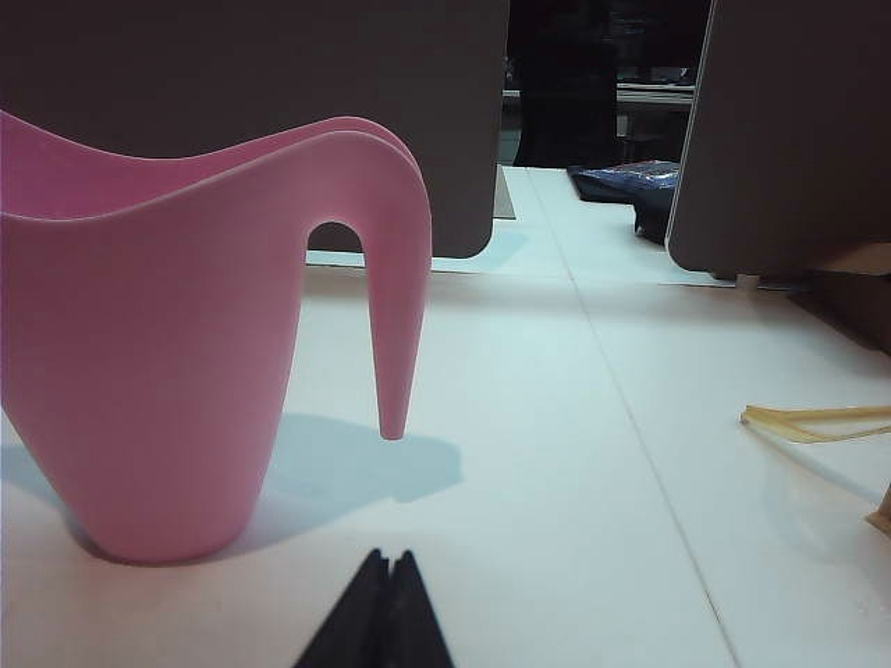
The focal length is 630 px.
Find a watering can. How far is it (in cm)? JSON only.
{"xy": [169, 376], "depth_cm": 24.9}
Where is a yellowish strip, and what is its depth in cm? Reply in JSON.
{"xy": [822, 419], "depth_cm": 48.1}
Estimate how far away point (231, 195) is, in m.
0.216
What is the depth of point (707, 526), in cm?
36.9
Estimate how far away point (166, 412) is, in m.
0.260
